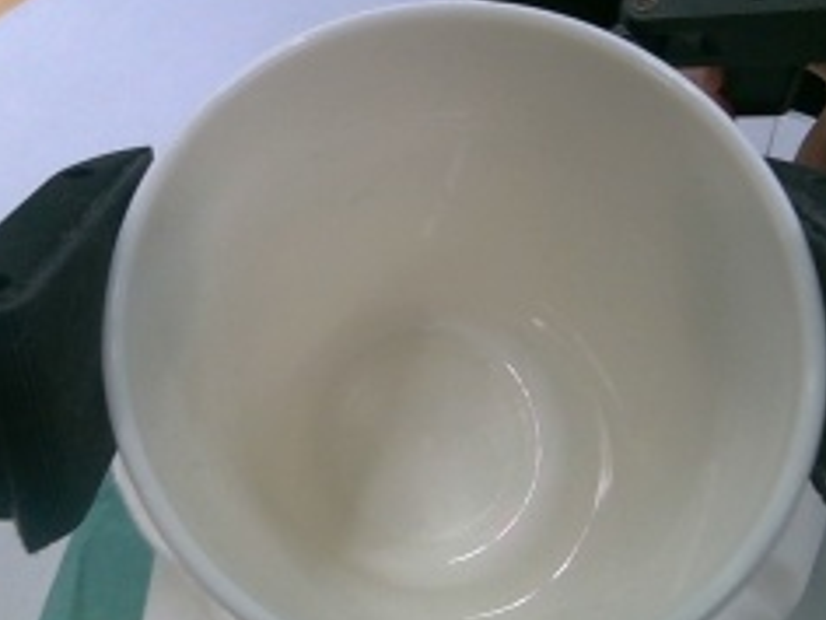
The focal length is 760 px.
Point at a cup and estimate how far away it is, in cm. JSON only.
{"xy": [470, 359], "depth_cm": 12.8}
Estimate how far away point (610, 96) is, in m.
0.097
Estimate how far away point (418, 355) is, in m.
0.130
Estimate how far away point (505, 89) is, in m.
0.103
